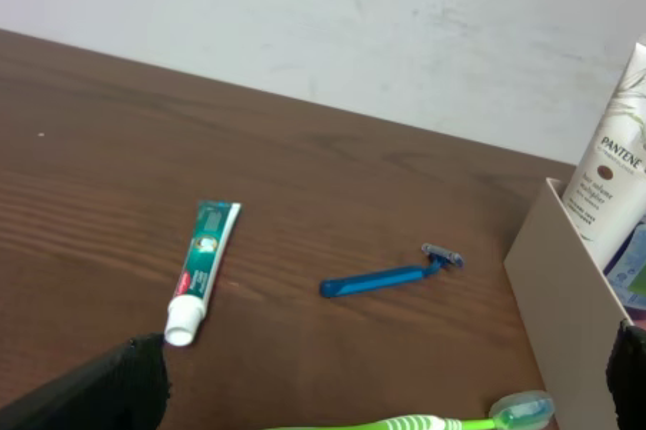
Query: To get to the green toothbrush at (523, 410), must the toothpaste at (219, 212) move right or left in the picture?
Result: right
Query: In this image, would the blue razor at (368, 282) be right or left of the green toothbrush at (523, 410)?
Result: left
Query: On the screen, to get to the green toothbrush at (523, 410), which vertical direction does the toothpaste at (219, 212) need to take?
Result: down
